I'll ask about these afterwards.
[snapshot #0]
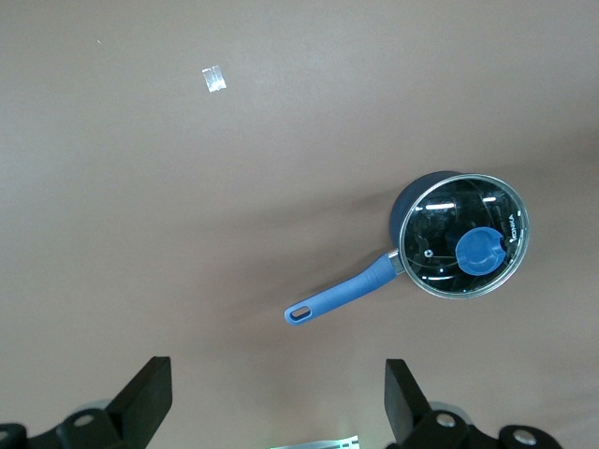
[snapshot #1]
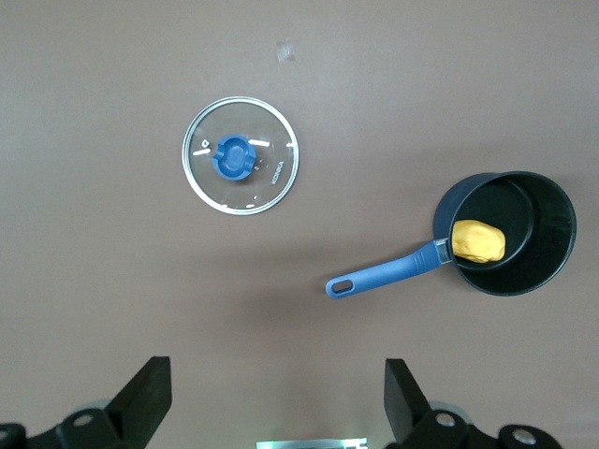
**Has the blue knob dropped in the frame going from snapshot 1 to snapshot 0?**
yes

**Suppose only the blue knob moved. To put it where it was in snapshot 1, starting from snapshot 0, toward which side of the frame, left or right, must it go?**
left

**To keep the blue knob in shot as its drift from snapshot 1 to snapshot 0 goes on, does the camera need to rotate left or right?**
right

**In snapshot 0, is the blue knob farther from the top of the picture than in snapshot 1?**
yes

